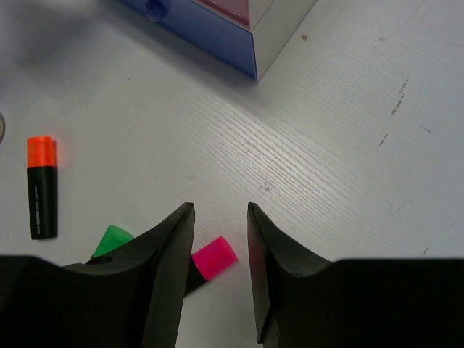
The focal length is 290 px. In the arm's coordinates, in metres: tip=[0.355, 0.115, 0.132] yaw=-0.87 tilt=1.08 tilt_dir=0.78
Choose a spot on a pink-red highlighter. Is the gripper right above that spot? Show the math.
Pink-red highlighter: at (212, 258)
Going straight down, the gripper lands at: (242, 219)
Gap right in the image ≈ -0.024 m
Gap up in the image ≈ -0.035 m
Image right, in the arm's axes = (cos(yaw), sin(yaw)) = (cos(-0.87), sin(-0.87)) = (0.645, -0.764)
Image up, in the arm's axes = (-sin(yaw), cos(yaw)) = (0.764, 0.645)
Move = gap right × image right + gap up × image up = -0.024 × (0.645, -0.764) + (-0.035) × (0.764, 0.645) = (-0.042, -0.004) m
New position = tip + move = (0.355, 0.115) + (-0.042, -0.004) = (0.313, 0.111) m
Distance to move = √((-0.042)² + (-0.004)²) = 0.042 m
Lined up (within 0.02 m)? 0.042 ≥ 0.02, so no
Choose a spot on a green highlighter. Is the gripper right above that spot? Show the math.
Green highlighter: at (112, 240)
Going straight down, the gripper lands at: (242, 219)
Gap right in the image ≈ -0.119 m
Gap up in the image ≈ -0.021 m
Image right, in the arm's axes = (cos(yaw), sin(yaw)) = (cos(-0.87), sin(-0.87)) = (0.645, -0.764)
Image up, in the arm's axes = (-sin(yaw), cos(yaw)) = (0.764, 0.645)
Move = gap right × image right + gap up × image up = -0.119 × (0.645, -0.764) + (-0.021) × (0.764, 0.645) = (-0.093, 0.077) m
New position = tip + move = (0.355, 0.115) + (-0.093, 0.077) = (0.262, 0.192) m
Distance to move = √((-0.093)² + 0.077²) = 0.121 m
Lined up (within 0.02 m)? 0.121 ≥ 0.02, so no
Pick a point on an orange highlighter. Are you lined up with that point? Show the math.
Orange highlighter: at (43, 187)
Going straight down, the gripper lands at: (242, 219)
Gap right in the image ≈ -0.199 m
Gap up in the image ≈ 0.029 m
Image right, in the arm's axes = (cos(yaw), sin(yaw)) = (cos(-0.87), sin(-0.87)) = (0.645, -0.764)
Image up, in the arm's axes = (-sin(yaw), cos(yaw)) = (0.764, 0.645)
Move = gap right × image right + gap up × image up = -0.199 × (0.645, -0.764) + 0.029 × (0.764, 0.645) = (-0.106, 0.171) m
New position = tip + move = (0.355, 0.115) + (-0.106, 0.171) = (0.249, 0.286) m
Distance to move = √((-0.106)² + 0.171²) = 0.201 m
Lined up (within 0.02 m)? 0.201 ≥ 0.02, so no
